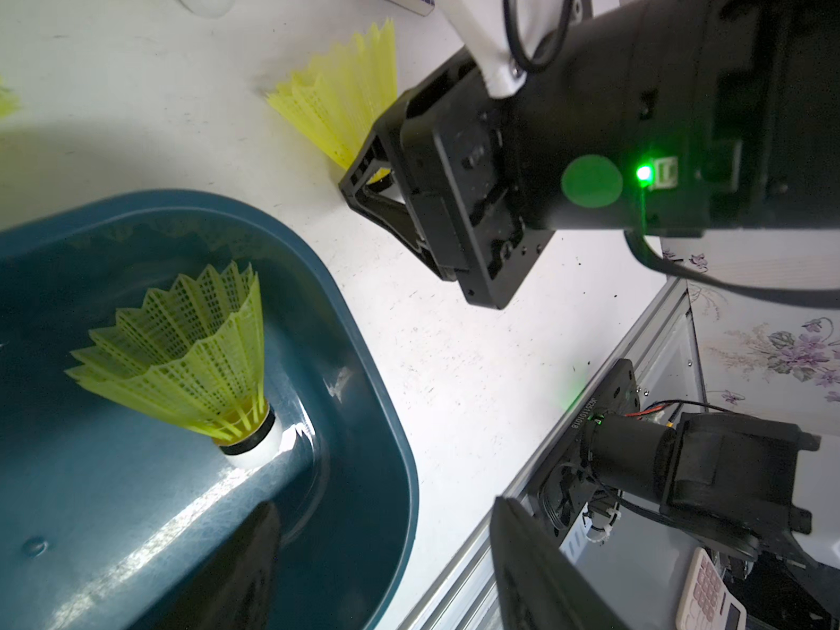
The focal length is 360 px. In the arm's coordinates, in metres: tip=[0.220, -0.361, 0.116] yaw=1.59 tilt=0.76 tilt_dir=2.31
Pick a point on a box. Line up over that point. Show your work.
Box: at (41, 457)
Going straight down, the gripper lands at: (286, 435)
Gap right in the picture ≈ -0.083 m
Gap up in the picture ≈ 0.002 m
Picture right, in the arm's axes = (cos(yaw), sin(yaw)) = (cos(1.59), sin(1.59)) = (-0.019, 1.000)
Picture up, in the arm's axes = (-sin(yaw), cos(yaw)) = (-1.000, -0.019)
Move = gap right × picture right + gap up × picture up = -0.083 × (-0.019, 1.000) + 0.002 × (-1.000, -0.019) = (0.000, -0.083) m
Target = tip + move = (0.220, -0.361) + (0.000, -0.083) = (0.220, -0.444) m
Length of the move = √(0.000² + (-0.083)²) = 0.083 m
Lined up to begin with (within 0.02 m)? 0.083 ≥ 0.02, so no
